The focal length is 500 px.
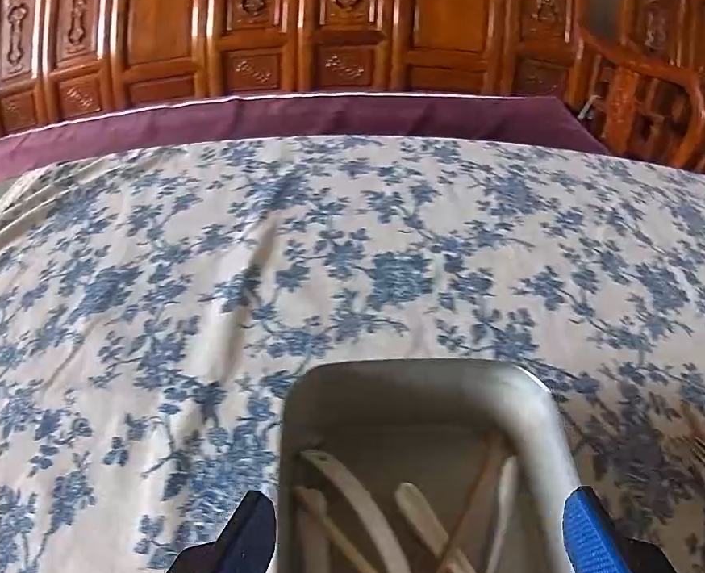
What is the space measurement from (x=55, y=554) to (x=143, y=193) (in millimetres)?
377

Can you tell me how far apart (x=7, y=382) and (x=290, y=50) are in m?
1.033

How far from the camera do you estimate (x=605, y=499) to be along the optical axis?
22.0cm

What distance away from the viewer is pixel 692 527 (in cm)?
19.9

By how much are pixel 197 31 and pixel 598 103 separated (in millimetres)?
957

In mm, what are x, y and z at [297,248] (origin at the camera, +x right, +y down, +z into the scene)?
(-44, -31, 397)

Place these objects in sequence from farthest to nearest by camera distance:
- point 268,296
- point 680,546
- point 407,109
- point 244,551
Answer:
point 407,109
point 268,296
point 680,546
point 244,551

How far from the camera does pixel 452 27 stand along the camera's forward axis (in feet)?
3.524

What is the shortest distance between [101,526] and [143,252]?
244 mm

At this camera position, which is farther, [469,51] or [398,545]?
[469,51]

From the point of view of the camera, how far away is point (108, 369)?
297mm

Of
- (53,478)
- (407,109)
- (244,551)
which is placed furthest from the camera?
(407,109)

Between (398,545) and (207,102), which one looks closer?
(398,545)

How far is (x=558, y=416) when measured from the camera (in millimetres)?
199

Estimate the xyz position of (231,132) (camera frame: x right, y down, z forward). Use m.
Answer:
(-0.236, -0.300, 0.912)

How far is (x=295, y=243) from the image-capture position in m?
0.403

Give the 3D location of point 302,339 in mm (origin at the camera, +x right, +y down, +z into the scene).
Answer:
(-32, 33, 315)

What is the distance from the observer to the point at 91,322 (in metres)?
0.331

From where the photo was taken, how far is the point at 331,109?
1000 mm

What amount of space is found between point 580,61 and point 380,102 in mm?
514

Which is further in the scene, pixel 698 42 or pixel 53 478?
pixel 698 42

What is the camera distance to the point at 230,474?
0.239 meters

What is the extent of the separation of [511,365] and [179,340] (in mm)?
212
